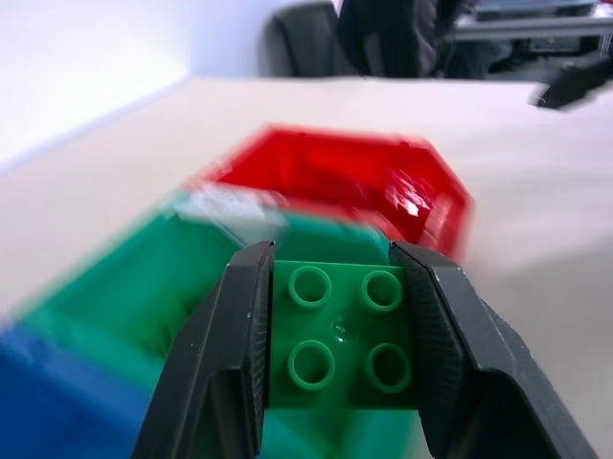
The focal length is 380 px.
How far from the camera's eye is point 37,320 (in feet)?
0.535

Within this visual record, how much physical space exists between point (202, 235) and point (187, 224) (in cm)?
1.2

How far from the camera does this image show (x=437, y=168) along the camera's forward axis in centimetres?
28.9

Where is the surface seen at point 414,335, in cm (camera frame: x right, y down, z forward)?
(2.1, 2.1, 7.4)

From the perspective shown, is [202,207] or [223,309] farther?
[202,207]

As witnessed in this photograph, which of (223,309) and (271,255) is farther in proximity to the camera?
(271,255)

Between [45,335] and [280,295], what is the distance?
0.451 feet

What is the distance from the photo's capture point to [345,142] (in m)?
0.317

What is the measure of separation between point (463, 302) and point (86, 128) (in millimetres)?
692

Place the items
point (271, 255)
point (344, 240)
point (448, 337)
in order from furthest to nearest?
point (344, 240)
point (271, 255)
point (448, 337)

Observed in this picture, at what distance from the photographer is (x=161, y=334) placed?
21.9 cm

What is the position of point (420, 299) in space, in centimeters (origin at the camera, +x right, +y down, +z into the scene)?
(2.2, 1.3, 7.3)

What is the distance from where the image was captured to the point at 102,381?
146 millimetres

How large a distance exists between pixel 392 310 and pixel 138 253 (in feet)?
0.578

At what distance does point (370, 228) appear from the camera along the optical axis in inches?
7.96

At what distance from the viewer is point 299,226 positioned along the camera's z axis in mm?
217

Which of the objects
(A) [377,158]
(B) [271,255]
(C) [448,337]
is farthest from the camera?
(A) [377,158]

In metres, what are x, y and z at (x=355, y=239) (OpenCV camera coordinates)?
(0.026, 0.005, 0.202)

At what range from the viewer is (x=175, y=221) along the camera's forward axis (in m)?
0.232

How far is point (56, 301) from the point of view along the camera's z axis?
0.173 meters

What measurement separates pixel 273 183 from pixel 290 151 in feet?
0.108

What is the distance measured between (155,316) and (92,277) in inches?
1.72

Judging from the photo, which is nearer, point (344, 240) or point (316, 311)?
point (316, 311)
